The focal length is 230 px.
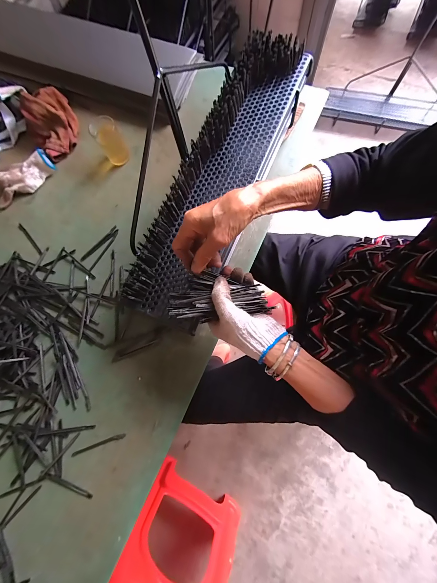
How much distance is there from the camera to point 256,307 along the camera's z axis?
34.4cm

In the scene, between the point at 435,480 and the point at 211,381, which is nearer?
the point at 435,480

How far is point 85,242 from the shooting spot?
527mm

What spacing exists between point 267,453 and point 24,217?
3.732 feet

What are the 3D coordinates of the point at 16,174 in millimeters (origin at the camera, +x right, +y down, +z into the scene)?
(-491, -285, 569)

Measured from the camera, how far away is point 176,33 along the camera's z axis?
83.1 centimetres

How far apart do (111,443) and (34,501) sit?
0.164 metres

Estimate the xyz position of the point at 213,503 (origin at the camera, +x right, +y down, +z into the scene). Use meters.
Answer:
(-0.019, 0.759, 0.835)

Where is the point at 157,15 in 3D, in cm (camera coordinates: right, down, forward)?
(-20.7, -93.7, 79.4)

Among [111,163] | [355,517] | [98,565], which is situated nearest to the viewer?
[98,565]

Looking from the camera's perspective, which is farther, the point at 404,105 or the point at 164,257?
the point at 404,105

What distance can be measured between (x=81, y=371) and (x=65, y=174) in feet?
1.573

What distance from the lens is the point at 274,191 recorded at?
300 millimetres

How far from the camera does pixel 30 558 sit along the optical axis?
0.409 m

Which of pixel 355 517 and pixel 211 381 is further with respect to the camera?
pixel 355 517

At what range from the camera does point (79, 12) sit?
36.09 inches

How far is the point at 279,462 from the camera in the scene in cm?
92.7

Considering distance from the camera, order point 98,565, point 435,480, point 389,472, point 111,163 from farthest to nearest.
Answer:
point 111,163, point 98,565, point 389,472, point 435,480

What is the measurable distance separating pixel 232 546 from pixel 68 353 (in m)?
0.868

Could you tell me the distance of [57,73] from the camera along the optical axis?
23.82 inches

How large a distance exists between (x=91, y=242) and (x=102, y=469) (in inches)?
17.88

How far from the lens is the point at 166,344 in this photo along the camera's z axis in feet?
1.515

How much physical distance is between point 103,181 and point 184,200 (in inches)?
11.19
